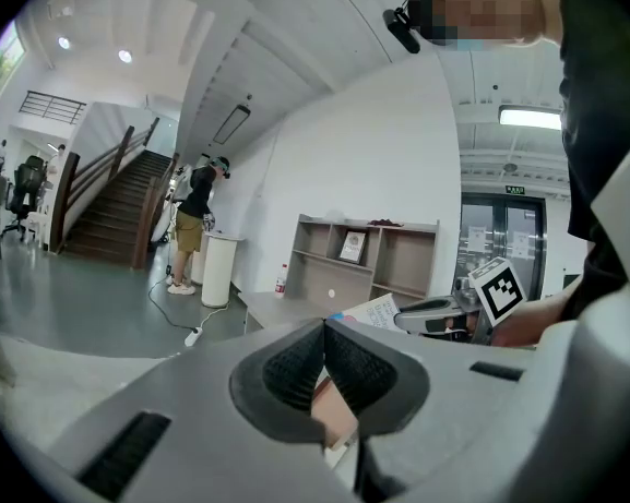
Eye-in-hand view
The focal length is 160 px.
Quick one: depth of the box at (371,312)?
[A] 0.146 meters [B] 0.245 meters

B

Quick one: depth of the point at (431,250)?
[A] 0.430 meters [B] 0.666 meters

B

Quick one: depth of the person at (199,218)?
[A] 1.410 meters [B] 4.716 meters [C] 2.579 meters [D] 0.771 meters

A

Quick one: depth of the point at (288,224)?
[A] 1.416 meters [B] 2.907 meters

A

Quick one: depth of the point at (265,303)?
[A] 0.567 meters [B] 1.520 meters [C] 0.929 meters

C

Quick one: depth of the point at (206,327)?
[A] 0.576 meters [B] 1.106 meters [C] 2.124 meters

B

